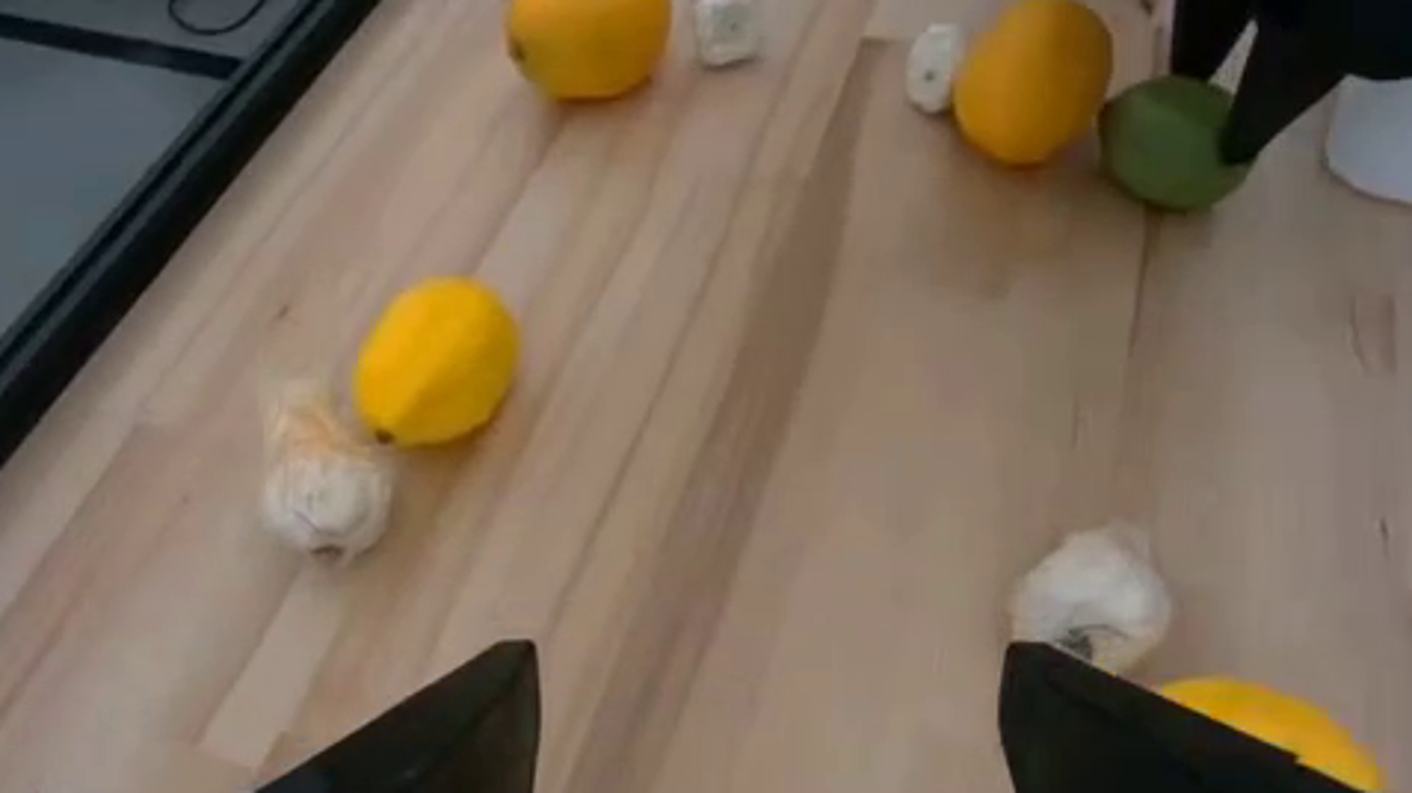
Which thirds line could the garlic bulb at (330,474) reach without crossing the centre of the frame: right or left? left
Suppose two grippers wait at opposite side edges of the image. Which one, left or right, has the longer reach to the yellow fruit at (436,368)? right
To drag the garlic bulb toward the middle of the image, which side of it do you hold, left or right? right
